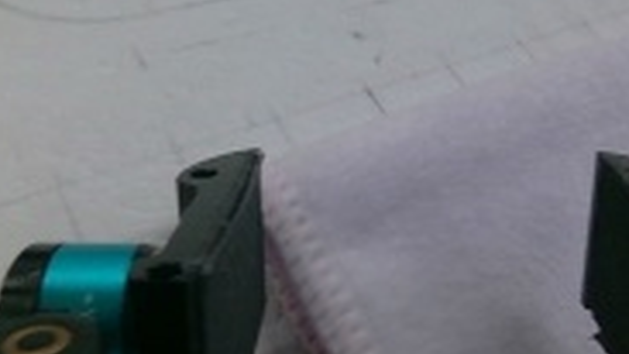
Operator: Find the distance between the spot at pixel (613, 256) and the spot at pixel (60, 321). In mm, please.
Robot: It's about 65 mm.
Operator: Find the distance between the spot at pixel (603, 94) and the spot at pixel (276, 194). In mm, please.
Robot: It's about 77 mm.
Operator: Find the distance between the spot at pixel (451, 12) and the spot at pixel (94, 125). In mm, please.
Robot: It's about 79 mm.
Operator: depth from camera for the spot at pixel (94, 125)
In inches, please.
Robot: I'd say 5.0 in.
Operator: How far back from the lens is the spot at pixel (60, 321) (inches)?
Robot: The spot at pixel (60, 321) sits about 2.8 in away.
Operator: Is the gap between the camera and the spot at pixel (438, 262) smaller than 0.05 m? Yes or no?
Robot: no
